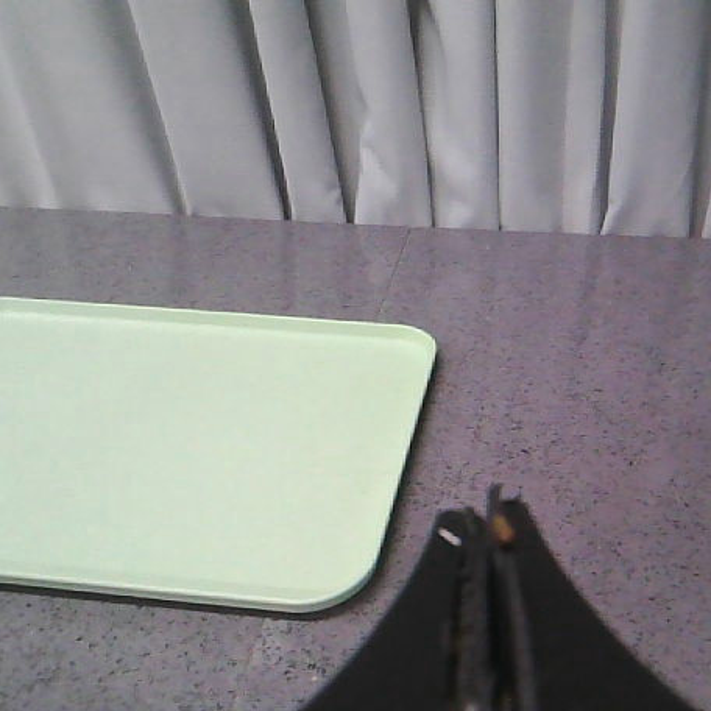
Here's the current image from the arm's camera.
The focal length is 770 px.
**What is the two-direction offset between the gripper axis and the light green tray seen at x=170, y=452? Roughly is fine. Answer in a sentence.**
The gripper should go 18 centimetres to the left and 15 centimetres down.

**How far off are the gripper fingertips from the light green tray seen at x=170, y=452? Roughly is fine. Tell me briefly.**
Close to 39 centimetres.

